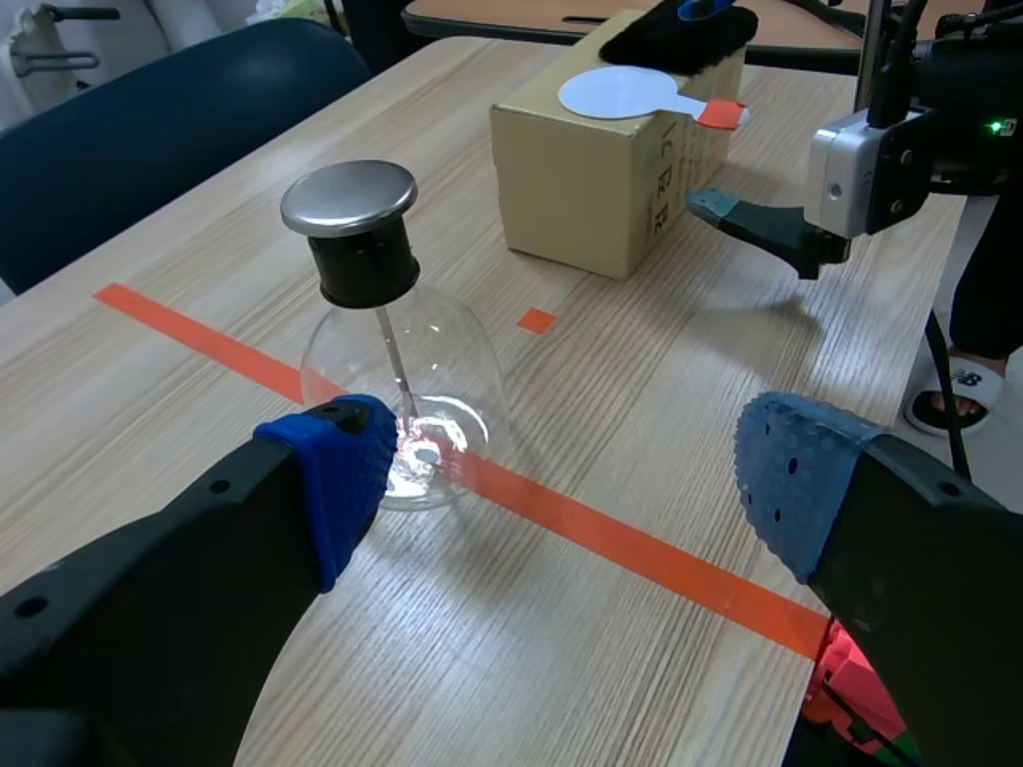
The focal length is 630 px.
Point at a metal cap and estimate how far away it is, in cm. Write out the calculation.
Pixel: (349, 198)
Edge pixels: (282, 214), (415, 183)
Apparent size = sqrt((415 - 282)**2 + (214 - 183)**2) = 137 px
Actual size ~ 4.8 cm
Distance = focal length * actual size / apparent size = 630 * 4.8 / 137 = 22.1 cm
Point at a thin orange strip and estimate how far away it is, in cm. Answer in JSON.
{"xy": [691, 576], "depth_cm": 27.3}
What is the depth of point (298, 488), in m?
0.10
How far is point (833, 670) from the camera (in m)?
0.23
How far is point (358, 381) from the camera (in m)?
0.26
